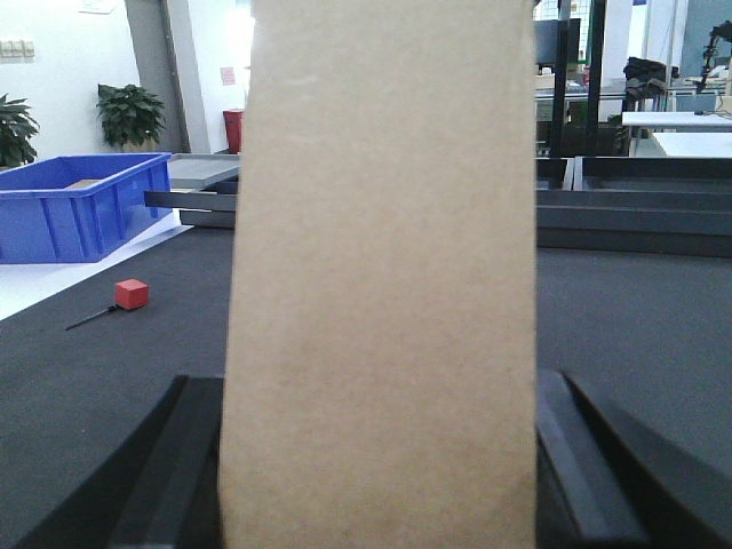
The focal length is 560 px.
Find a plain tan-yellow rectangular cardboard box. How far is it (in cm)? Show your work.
Position in the image: (383, 276)
Endpoints: (232, 274), (534, 274)
Size in the image = 534 − 232 = 302 px
Actual size ≈ 4.7 cm
Distance = focal length × actual size / size in the image = 560 × 4.7 / 302 = 8.7 cm
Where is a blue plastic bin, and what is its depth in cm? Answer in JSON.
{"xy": [80, 206], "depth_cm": 112.2}
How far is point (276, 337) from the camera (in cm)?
8.7
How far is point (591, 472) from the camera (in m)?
0.080
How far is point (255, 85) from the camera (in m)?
0.091
